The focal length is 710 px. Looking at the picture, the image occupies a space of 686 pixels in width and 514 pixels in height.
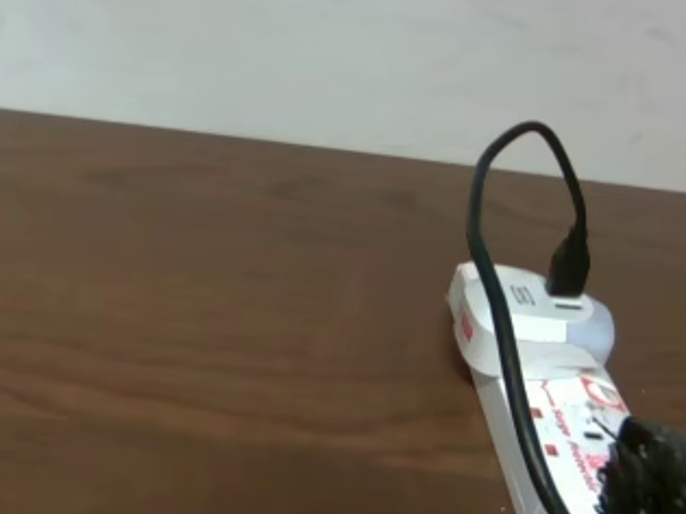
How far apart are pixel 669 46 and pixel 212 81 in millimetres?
367

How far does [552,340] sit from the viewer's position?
0.35 metres

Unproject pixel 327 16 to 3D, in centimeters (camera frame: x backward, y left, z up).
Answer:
(-56.2, 1.3, 19.2)

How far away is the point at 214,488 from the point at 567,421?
6.02 inches

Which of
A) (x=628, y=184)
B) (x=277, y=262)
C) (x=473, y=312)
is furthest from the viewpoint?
(x=628, y=184)

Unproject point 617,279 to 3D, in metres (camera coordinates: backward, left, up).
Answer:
(-0.477, -0.170, -0.014)

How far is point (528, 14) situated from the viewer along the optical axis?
22.59 inches

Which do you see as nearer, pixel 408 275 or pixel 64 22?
pixel 408 275

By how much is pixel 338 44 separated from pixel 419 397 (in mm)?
327

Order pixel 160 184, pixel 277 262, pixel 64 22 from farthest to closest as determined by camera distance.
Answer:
pixel 64 22 > pixel 160 184 > pixel 277 262

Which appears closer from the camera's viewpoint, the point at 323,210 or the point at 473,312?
the point at 473,312

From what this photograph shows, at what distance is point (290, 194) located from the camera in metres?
0.52

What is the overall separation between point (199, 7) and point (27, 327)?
0.31 m

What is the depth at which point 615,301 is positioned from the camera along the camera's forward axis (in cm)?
45.5

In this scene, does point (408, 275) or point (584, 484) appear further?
point (408, 275)

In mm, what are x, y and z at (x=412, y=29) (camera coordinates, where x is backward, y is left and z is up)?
(-573, -54, 182)

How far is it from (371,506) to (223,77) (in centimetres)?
39.7

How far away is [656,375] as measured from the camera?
401 mm

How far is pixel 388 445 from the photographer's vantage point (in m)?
0.33

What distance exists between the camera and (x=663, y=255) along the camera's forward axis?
51.3 centimetres

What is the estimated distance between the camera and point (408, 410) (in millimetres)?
347

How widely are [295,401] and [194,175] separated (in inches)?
9.46

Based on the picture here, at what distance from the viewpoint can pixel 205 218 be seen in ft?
1.54
